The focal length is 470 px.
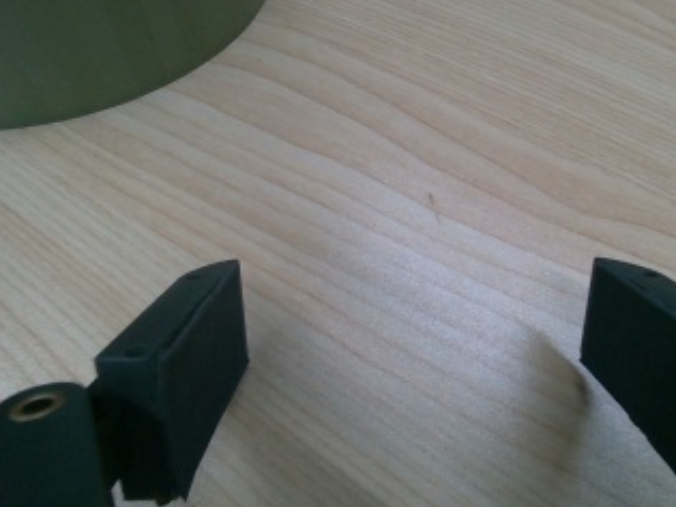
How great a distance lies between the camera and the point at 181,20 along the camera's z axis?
0.14 metres

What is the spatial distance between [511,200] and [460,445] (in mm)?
66

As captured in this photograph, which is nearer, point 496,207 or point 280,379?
point 280,379

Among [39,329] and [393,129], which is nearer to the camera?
[39,329]

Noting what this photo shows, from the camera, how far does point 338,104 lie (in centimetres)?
14.3

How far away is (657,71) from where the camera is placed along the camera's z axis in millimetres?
150

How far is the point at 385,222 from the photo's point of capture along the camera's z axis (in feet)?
0.40

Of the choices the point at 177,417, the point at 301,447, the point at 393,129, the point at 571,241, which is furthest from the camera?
the point at 393,129

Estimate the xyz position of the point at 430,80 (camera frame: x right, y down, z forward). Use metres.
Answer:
(0.030, -0.056, 0.148)

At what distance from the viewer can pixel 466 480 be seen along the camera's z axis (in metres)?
0.09

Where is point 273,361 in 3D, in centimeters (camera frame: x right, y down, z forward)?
(-1.4, 2.4, 10.4)

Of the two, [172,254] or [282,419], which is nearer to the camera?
[282,419]

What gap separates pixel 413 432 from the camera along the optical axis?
9.5 centimetres

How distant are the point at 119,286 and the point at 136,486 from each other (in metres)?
0.06

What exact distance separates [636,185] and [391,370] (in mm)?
89

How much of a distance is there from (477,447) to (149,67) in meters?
0.13

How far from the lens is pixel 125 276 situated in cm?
11.5

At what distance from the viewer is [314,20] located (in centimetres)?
16.5

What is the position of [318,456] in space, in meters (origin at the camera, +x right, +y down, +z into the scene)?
(-0.004, 0.041, 0.094)

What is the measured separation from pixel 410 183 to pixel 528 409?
0.211 ft

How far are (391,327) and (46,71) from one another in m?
0.11

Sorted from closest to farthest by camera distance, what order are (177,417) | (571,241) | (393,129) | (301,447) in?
(177,417)
(301,447)
(571,241)
(393,129)

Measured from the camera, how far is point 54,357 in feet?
0.34
